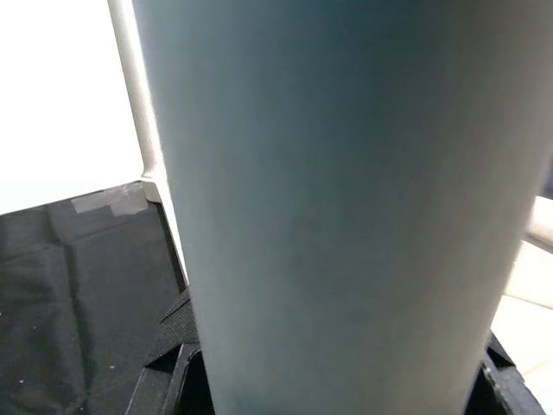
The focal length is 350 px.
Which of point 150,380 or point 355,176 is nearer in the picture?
point 355,176

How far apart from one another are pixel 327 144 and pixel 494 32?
2.1 centimetres

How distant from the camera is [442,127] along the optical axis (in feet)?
0.129

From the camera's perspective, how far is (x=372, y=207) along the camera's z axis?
0.043 metres

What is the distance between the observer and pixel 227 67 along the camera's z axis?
0.040 metres

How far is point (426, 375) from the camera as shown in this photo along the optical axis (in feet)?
0.184

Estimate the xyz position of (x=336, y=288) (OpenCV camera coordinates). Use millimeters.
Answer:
(8, 11, 48)

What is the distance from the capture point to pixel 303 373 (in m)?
0.056

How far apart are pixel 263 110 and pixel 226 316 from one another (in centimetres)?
3.3

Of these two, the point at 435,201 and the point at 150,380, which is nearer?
the point at 435,201

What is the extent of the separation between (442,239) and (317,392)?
0.106 ft

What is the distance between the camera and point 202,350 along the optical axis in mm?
65

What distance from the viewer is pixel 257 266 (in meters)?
0.049

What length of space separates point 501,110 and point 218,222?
0.123ft

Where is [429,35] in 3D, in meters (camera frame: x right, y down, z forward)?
(0.016, -0.018, 0.036)

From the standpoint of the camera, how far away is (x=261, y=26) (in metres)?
0.037

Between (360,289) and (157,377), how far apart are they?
43 millimetres

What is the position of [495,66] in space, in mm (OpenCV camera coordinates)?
(24, -15, 38)

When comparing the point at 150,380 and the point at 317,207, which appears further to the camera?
the point at 150,380

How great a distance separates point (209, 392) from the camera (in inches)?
2.75
